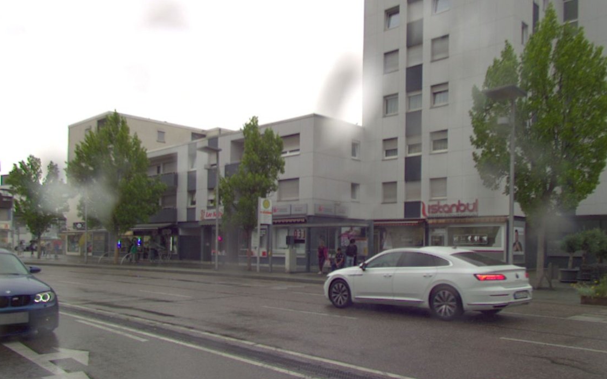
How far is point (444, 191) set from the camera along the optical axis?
108 feet

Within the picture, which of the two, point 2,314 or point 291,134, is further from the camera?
point 291,134

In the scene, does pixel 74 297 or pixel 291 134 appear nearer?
pixel 74 297

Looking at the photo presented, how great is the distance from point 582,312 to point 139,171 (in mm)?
34116

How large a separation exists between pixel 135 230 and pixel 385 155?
60.3ft

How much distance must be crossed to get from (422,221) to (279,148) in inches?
396

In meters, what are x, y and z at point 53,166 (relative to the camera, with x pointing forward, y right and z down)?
(51.22, -23.65, -2.14)

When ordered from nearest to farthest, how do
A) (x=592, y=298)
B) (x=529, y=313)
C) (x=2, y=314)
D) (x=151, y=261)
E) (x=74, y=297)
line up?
(x=2, y=314)
(x=529, y=313)
(x=592, y=298)
(x=74, y=297)
(x=151, y=261)

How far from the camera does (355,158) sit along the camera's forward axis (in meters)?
36.7

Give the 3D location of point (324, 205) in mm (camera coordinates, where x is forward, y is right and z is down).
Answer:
(33775, 1284, 998)

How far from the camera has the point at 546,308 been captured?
966 cm

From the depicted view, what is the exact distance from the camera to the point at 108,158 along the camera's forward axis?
39526mm

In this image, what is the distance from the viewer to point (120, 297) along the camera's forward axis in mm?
15362

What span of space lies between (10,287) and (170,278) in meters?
15.7

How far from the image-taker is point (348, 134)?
118 ft

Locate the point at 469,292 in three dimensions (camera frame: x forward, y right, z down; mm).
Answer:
(10175, 3094, 1873)

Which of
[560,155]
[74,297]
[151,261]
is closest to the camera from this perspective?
[74,297]

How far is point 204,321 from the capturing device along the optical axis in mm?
10372

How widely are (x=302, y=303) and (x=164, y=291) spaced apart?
5.97 metres

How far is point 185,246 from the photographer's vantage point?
142 feet

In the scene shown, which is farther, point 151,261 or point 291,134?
point 151,261

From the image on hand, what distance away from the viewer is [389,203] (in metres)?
35.4

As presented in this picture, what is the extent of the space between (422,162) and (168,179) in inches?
813
